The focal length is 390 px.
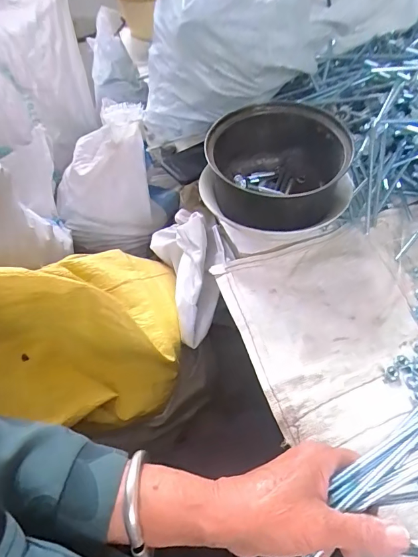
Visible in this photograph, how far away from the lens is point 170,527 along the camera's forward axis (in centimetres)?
26.8

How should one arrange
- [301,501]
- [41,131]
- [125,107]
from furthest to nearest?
[41,131], [125,107], [301,501]

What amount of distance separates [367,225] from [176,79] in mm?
385

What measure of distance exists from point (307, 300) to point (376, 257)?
0.113 meters

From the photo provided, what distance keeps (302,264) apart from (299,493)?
28.4cm

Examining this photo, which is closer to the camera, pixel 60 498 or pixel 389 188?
pixel 60 498

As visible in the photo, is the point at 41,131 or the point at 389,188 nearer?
the point at 389,188

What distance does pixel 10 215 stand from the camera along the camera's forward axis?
1.644 ft

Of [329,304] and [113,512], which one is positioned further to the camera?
[329,304]

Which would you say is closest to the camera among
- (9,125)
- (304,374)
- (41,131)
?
(304,374)

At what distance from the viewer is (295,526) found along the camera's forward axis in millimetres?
252

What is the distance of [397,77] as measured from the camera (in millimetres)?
550

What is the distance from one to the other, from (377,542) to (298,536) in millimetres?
53

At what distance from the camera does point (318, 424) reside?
0.360 meters

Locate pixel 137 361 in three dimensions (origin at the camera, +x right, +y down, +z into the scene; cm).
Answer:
(-9.7, 11.2, 52.2)

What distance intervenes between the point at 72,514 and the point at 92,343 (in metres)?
0.261

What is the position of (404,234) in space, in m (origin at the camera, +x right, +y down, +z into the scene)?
(0.254, -0.057, 0.505)

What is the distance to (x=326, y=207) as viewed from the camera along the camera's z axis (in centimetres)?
50.9

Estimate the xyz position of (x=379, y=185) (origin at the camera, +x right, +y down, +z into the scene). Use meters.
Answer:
(0.236, -0.129, 0.539)

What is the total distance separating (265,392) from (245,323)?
0.082 metres

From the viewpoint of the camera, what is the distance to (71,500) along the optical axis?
10.56 inches

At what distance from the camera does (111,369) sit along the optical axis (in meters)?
0.522

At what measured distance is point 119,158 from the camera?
0.728 metres
